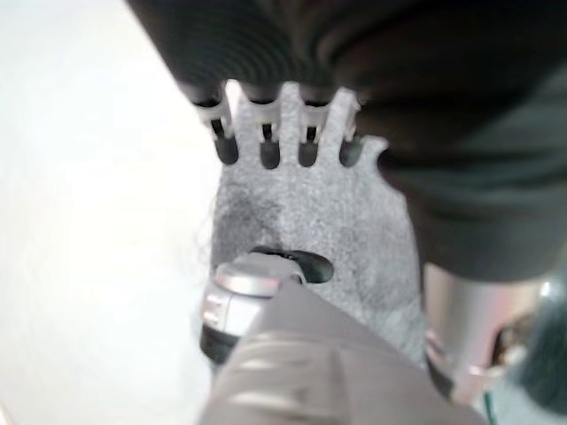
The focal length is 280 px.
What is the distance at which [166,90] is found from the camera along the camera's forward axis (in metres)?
0.65

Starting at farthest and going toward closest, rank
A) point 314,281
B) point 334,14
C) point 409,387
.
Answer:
point 314,281 → point 409,387 → point 334,14

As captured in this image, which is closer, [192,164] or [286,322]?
[286,322]

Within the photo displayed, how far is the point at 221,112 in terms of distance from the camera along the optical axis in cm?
12.2

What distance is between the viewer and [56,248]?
0.65 m

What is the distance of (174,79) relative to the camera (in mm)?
78

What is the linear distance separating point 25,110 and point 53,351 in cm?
57.7

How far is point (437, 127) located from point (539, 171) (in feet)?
0.04

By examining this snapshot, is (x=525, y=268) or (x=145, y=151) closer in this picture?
(x=525, y=268)

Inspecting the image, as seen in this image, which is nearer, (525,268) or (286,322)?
(525,268)

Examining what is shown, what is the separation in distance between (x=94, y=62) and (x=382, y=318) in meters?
0.92

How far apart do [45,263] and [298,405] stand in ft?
2.55

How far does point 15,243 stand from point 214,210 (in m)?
0.48

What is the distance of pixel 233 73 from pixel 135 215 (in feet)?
2.22

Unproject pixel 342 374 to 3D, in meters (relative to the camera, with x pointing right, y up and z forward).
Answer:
(0.028, -0.078, 0.150)

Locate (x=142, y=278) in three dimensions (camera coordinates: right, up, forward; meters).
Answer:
(-0.352, -0.115, 0.652)

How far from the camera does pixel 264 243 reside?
25.50 inches

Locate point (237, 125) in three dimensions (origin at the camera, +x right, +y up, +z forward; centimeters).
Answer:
(-12.6, 24.9, 65.2)

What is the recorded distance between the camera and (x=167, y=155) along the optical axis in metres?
0.65

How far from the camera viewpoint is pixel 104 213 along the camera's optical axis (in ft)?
2.13

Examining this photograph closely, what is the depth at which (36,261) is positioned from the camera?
64.5cm

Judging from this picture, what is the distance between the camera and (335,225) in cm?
65.6

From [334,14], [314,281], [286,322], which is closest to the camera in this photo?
[334,14]
